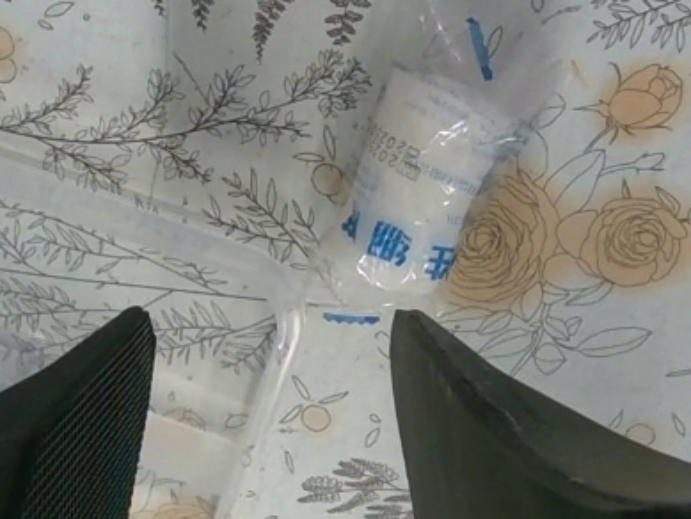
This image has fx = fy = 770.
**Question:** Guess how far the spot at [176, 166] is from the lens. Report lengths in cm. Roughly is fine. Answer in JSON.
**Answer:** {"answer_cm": 22}

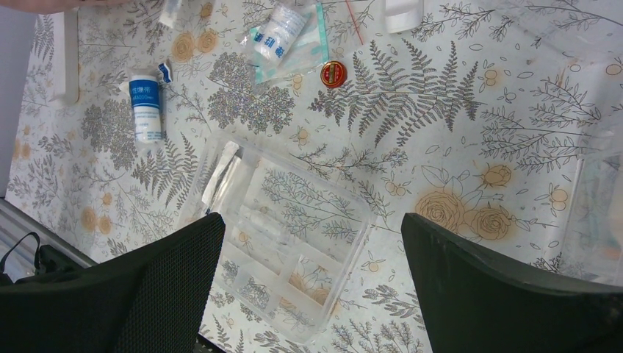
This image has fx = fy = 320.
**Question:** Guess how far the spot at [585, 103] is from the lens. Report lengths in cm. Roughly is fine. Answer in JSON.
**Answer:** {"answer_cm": 23}

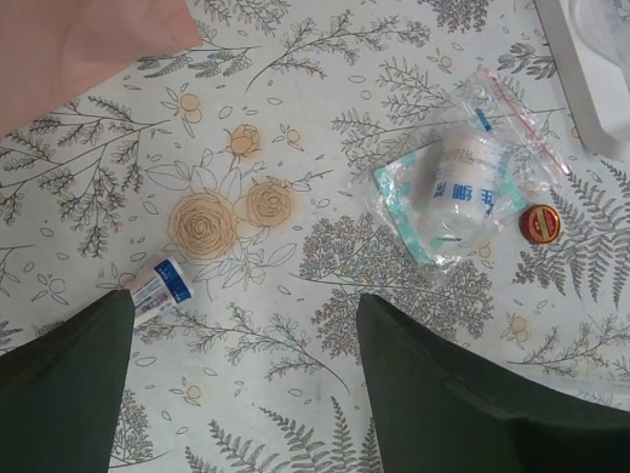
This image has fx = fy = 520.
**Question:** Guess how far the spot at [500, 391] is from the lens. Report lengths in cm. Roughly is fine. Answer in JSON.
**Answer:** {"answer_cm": 8}

